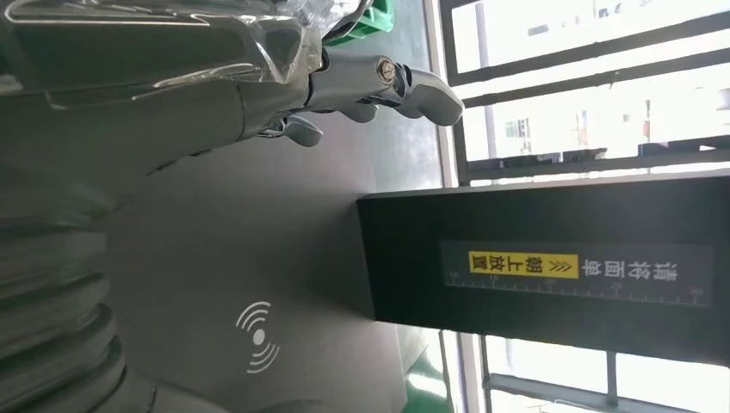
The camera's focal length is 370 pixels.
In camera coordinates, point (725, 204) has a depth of 24.6 cm.
